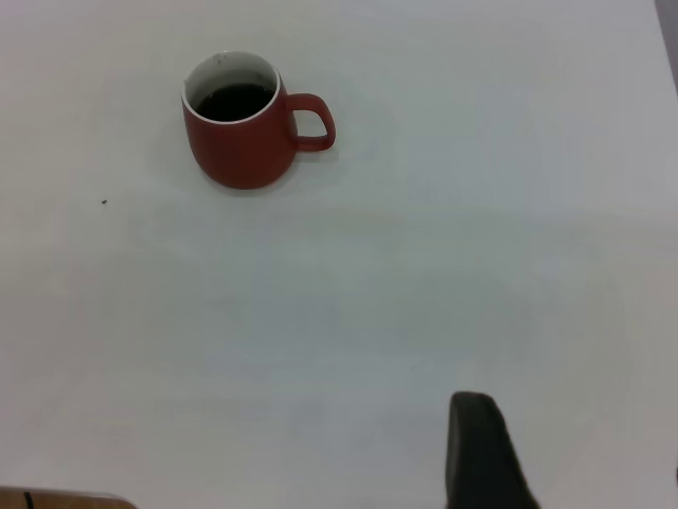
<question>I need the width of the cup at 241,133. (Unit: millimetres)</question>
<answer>Approximately 96 millimetres</answer>
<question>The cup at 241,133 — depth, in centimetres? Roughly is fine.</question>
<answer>Approximately 51 centimetres</answer>
